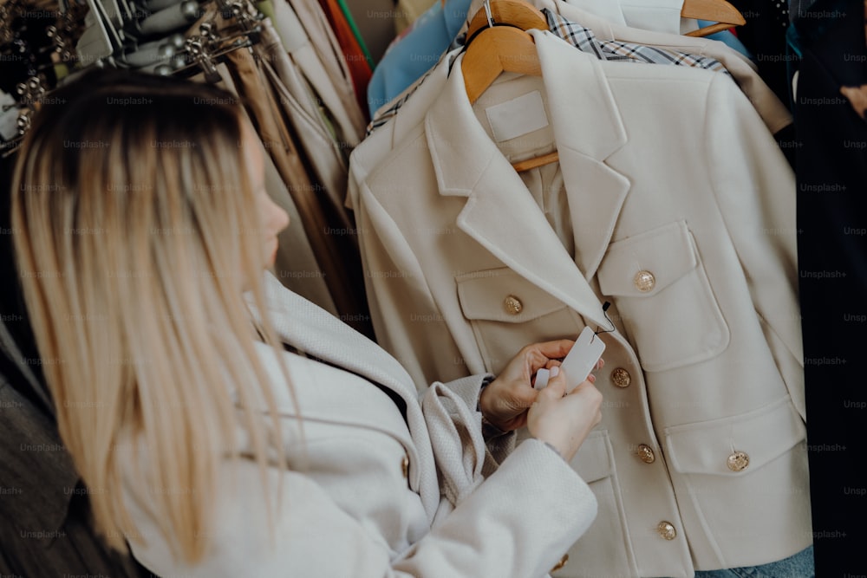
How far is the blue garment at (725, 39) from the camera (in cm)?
103.2
